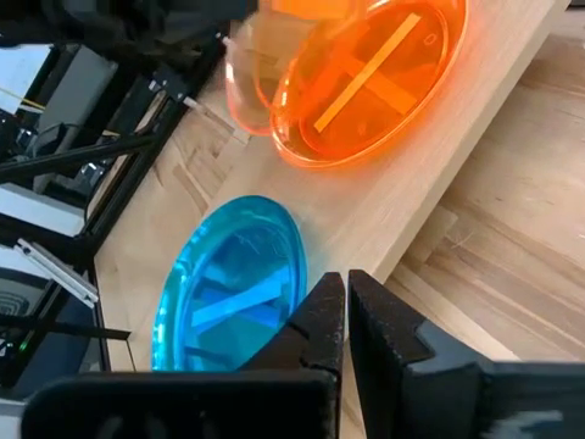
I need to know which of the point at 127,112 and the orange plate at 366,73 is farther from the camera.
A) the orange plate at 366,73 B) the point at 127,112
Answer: B) the point at 127,112
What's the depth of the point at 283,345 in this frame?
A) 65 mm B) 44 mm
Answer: A) 65 mm
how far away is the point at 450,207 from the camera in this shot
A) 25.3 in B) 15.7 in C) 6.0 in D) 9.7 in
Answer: D) 9.7 in
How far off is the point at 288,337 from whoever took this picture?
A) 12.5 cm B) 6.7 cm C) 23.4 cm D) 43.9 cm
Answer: B) 6.7 cm
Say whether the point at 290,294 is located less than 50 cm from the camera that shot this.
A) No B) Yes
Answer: B) Yes
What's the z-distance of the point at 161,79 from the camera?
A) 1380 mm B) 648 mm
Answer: B) 648 mm
